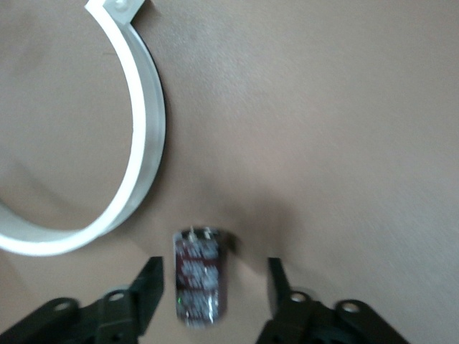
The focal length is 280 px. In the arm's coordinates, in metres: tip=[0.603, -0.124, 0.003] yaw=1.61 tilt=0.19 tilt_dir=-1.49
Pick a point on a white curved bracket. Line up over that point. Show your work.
White curved bracket: pixel (21, 236)
Where the gripper would land: (214, 280)
Error right in the picture ≈ -0.125 m
Error up in the picture ≈ 0.023 m
Picture right, in the arm's axes = (cos(yaw), sin(yaw)) = (cos(1.61), sin(1.61)) = (-0.039, 0.999)
Picture up, in the arm's axes = (-sin(yaw), cos(yaw)) = (-0.999, -0.039)
Move = error right × picture right + error up × picture up = -0.125 × (-0.039, 0.999) + 0.023 × (-0.999, -0.039) = (-0.018, -0.126) m
Target = tip + move = (0.603, -0.124) + (-0.018, -0.126) = (0.585, -0.250) m
Length of the move = √((-0.018)² + (-0.126)²) = 0.127 m
Lined up before moving (within 0.02 m)? 0.127 ≥ 0.02, so no
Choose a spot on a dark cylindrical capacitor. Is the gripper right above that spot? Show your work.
Dark cylindrical capacitor: pixel (201, 250)
Where the gripper would land: (214, 280)
Error right in the picture ≈ 0.000 m
Error up in the picture ≈ 0.026 m
Picture right, in the arm's axes = (cos(yaw), sin(yaw)) = (cos(1.61), sin(1.61)) = (-0.039, 0.999)
Picture up, in the arm's axes = (-sin(yaw), cos(yaw)) = (-0.999, -0.039)
Move = error right × picture right + error up × picture up = 0.000 × (-0.039, 0.999) + 0.026 × (-0.999, -0.039) = (-0.026, -0.001) m
Target = tip + move = (0.603, -0.124) + (-0.026, -0.001) = (0.577, -0.125) m
Length of the move = √((-0.026)² + (-0.001)²) = 0.026 m
Lined up (within 0.02 m)? 0.026 ≥ 0.02, so no
